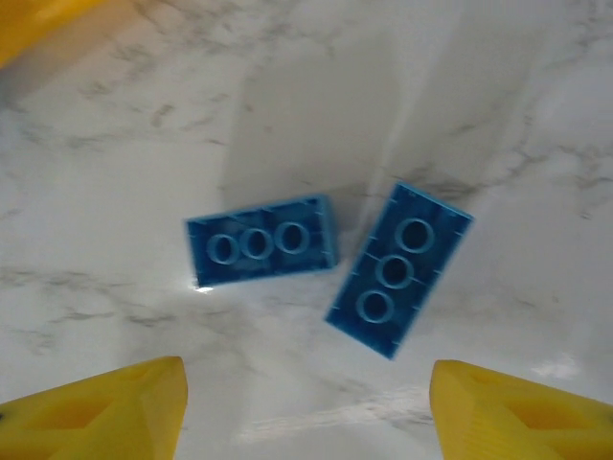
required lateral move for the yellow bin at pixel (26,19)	Left.
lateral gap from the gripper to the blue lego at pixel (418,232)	0.042 m to the right.
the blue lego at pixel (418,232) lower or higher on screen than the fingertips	Higher.
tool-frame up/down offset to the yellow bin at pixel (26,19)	0.089 m up.
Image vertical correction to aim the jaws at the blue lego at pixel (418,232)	Up.
